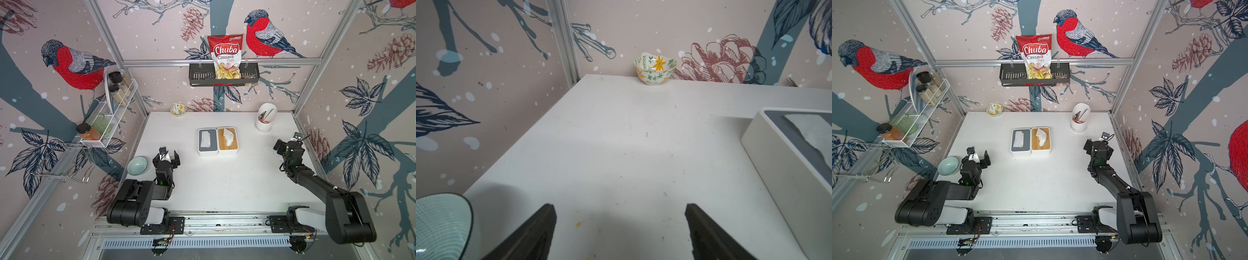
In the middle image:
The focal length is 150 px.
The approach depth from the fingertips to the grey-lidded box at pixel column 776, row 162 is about 0.081 m.
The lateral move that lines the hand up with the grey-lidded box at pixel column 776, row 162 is 0.193 m to the right.
